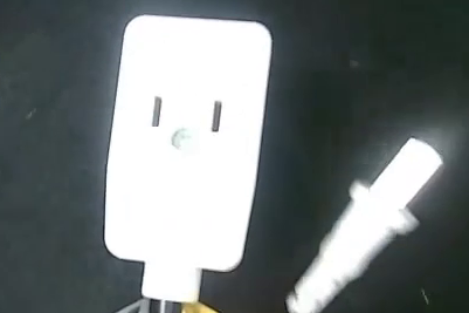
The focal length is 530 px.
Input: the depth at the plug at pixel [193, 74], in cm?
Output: It's about 10.8 centimetres away.
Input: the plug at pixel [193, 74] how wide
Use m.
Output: About 0.030 metres.
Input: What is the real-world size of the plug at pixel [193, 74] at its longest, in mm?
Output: My estimate is 58 millimetres.
